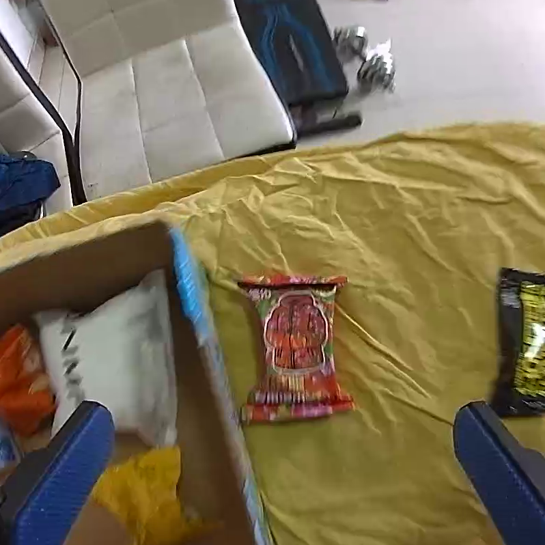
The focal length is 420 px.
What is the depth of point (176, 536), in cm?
23.8
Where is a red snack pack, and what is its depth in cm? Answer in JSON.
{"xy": [295, 352], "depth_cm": 28.7}
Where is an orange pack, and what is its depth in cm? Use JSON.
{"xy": [16, 381], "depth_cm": 25.7}
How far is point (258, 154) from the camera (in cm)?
69.5
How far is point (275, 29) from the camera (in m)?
1.122
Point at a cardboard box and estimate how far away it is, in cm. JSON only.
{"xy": [225, 420], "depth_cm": 20.0}
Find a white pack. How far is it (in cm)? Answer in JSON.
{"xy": [121, 357], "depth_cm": 25.0}
